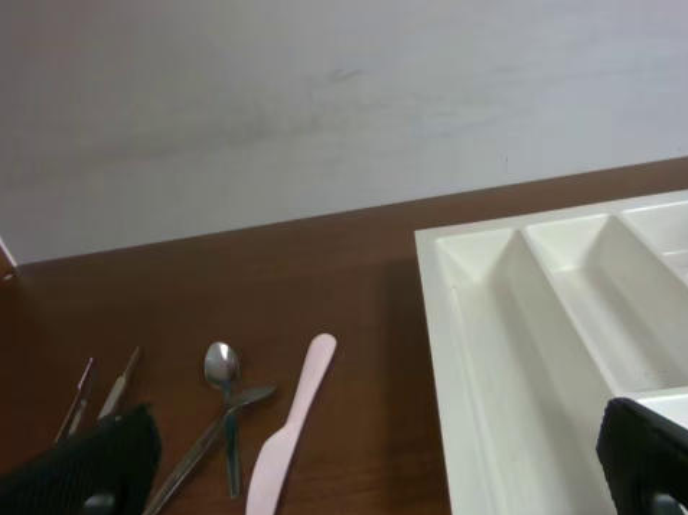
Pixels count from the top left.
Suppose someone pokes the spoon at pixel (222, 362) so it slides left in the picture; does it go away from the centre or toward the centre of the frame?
away from the centre

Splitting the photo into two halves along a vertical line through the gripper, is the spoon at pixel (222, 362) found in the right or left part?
left

